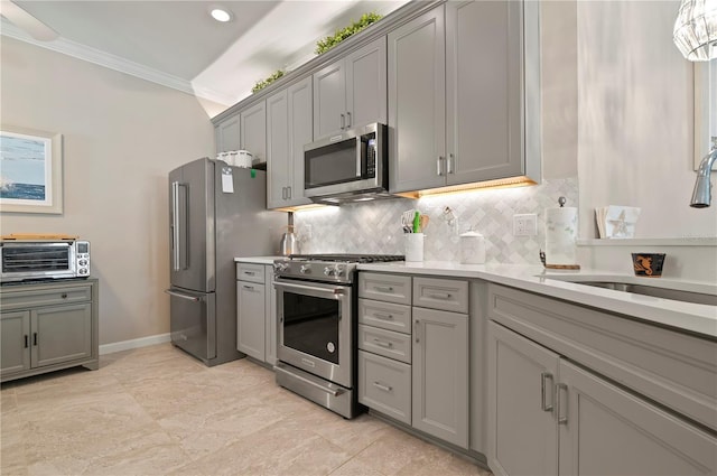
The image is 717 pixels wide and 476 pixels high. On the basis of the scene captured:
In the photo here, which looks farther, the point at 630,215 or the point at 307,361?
the point at 307,361

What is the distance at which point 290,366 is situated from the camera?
8.05 ft

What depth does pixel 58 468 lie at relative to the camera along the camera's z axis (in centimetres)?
160

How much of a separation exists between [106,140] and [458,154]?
336 centimetres

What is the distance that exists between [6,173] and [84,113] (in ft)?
2.70

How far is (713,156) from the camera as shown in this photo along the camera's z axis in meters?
1.05

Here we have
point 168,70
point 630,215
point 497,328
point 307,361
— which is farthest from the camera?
point 168,70

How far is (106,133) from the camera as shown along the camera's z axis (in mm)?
3322

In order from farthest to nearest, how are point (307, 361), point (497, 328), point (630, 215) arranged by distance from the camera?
point (307, 361) > point (630, 215) > point (497, 328)

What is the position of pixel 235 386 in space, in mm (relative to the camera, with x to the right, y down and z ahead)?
(-912, 1108, 2520)

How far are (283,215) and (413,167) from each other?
5.93 ft

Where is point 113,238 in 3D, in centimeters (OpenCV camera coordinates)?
(-241, 0, 334)

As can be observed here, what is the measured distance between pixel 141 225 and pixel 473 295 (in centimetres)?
342

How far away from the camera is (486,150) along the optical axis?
1878 millimetres

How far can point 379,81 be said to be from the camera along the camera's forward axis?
2.38 meters

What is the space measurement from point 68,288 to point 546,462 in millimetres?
3365

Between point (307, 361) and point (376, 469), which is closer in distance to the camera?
point (376, 469)

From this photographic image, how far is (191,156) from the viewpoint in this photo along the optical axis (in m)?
3.88

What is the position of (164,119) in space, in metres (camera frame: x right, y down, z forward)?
(-2.11, -1.29, 3.68)

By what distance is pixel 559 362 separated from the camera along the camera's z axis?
3.39ft

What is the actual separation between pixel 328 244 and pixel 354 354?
1.39m

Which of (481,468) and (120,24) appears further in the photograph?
(120,24)

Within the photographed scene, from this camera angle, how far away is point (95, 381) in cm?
263
